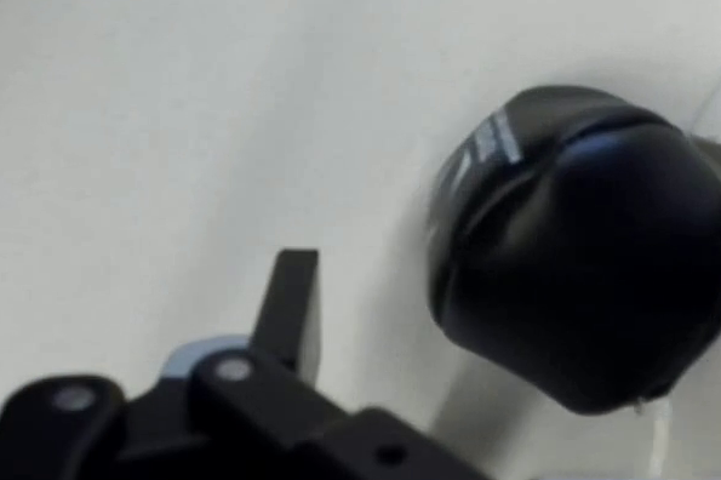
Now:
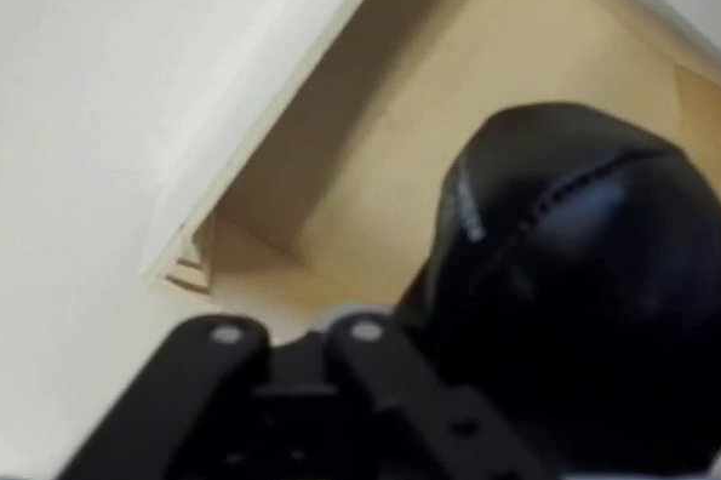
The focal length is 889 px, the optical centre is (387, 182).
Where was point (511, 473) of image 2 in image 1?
on the gripper
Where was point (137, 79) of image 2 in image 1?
out of view
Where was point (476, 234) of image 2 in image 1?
moved
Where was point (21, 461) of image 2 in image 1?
out of view
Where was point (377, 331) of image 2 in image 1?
on the gripper
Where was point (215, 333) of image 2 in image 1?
on the gripper
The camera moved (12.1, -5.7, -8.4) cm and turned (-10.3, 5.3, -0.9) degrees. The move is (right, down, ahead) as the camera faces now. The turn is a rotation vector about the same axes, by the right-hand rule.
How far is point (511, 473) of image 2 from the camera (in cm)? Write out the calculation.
Match in image 1: it moves with the camera, so can't triangulate
Depth ≈ 8.9 cm
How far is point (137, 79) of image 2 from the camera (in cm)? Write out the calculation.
Match in image 1: out of view, so can't triangulate
Depth ≈ 26.5 cm
